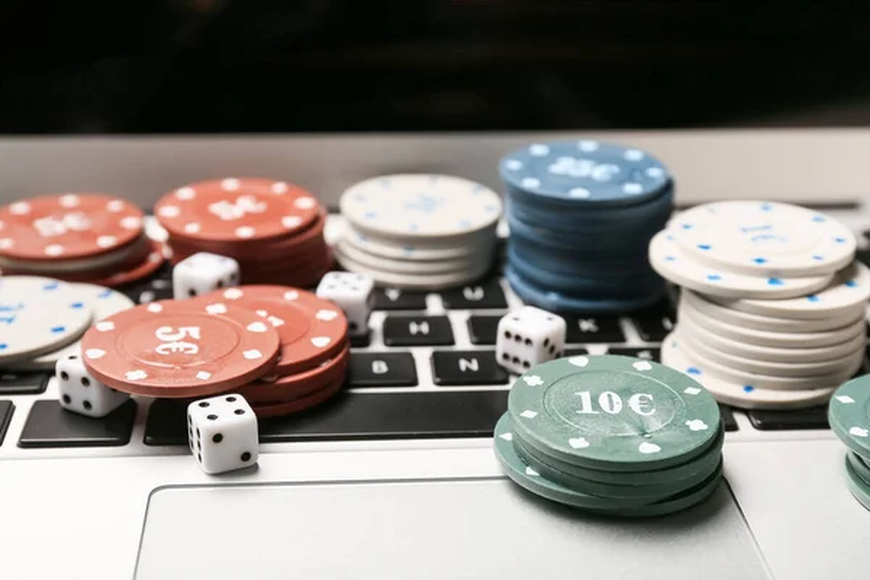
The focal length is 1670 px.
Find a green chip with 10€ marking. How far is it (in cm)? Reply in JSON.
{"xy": [614, 412], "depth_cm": 30.9}
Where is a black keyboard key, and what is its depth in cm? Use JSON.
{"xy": [392, 418], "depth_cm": 32.7}
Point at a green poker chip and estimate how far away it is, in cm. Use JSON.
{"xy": [590, 500], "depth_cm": 29.7}
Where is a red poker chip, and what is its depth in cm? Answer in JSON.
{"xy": [180, 348], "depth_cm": 32.6}
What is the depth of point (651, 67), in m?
0.393
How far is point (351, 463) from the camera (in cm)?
31.4
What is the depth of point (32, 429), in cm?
31.9
